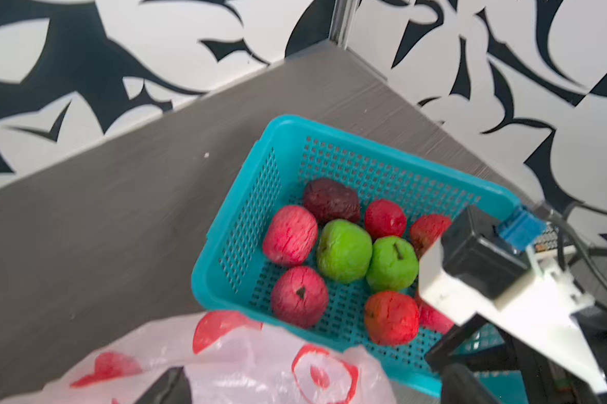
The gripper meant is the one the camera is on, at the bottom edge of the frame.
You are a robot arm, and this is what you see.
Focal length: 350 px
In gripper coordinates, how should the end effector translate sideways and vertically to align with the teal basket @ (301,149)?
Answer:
0.4 centimeters left; 7.7 centimeters down.
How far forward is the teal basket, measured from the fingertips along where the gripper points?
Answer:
39.9 centimeters.
